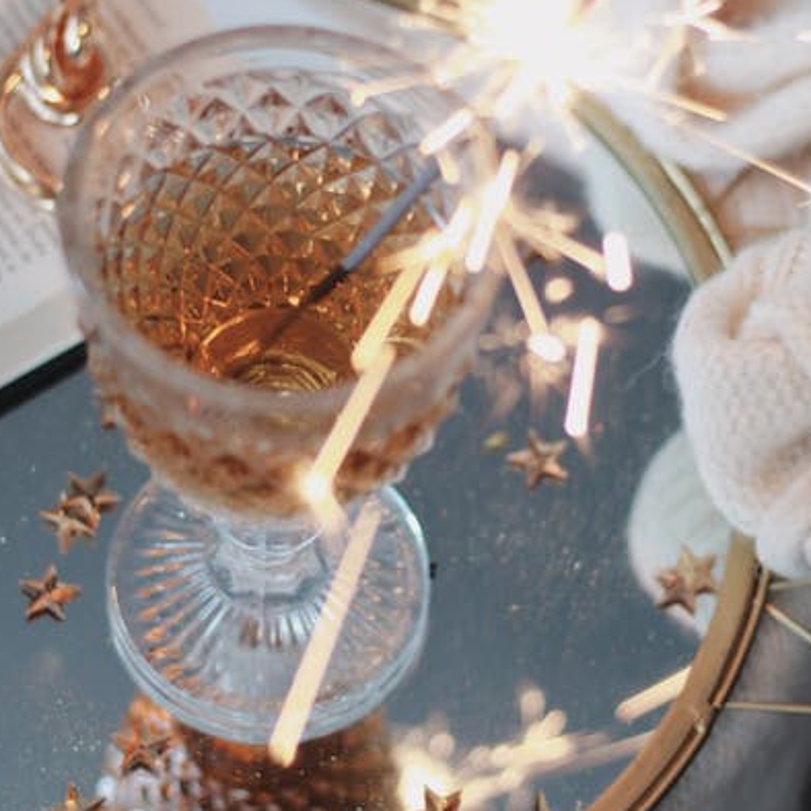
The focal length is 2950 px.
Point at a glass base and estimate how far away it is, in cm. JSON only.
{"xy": [260, 614], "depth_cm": 63.1}
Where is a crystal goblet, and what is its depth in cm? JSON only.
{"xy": [264, 361], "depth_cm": 59.7}
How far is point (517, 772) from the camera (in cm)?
61.8
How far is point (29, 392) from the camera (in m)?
0.645
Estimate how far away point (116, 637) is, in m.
0.627
